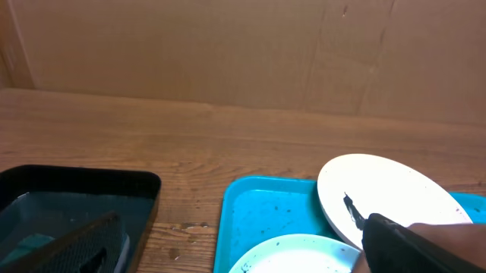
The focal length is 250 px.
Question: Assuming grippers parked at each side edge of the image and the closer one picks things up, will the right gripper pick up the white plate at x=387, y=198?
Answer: yes

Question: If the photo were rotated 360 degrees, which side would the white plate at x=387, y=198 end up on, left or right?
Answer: right

